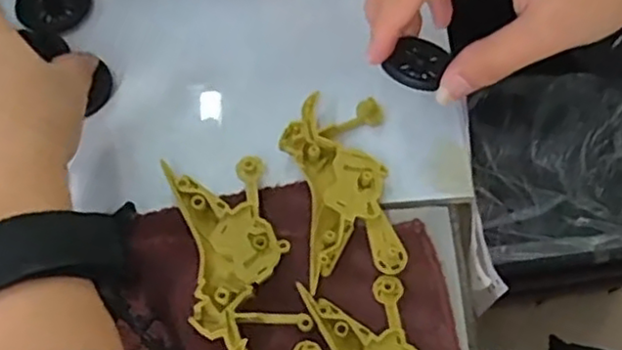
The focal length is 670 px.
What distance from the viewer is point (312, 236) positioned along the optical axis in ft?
1.062

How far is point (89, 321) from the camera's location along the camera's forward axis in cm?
21.6

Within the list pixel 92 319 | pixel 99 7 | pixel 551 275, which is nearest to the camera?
pixel 92 319

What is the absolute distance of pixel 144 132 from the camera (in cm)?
36.9

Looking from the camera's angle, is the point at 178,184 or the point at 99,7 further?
the point at 99,7

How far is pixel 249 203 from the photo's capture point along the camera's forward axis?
330 millimetres

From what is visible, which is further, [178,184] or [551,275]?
[551,275]

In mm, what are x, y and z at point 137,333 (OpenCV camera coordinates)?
(-79, 73, 313)

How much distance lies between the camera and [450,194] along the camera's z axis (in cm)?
34.5

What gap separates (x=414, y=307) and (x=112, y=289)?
14.7cm

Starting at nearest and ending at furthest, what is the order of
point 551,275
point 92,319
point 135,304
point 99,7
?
point 92,319
point 135,304
point 99,7
point 551,275

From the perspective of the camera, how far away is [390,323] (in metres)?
0.308

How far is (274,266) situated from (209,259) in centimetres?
3.2

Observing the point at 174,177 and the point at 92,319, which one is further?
the point at 174,177

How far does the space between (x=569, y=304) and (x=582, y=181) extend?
24.2 centimetres

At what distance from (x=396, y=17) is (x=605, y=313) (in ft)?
3.158

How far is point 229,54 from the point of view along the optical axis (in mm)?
384

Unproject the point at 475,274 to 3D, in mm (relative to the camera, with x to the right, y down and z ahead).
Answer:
(88, 53, 347)

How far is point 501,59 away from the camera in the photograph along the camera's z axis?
0.296 meters

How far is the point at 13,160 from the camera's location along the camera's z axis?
24.0cm

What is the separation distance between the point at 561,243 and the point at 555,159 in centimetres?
14.2

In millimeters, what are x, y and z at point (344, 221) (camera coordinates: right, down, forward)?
(17, 23, 325)

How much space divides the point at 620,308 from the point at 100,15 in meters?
0.995
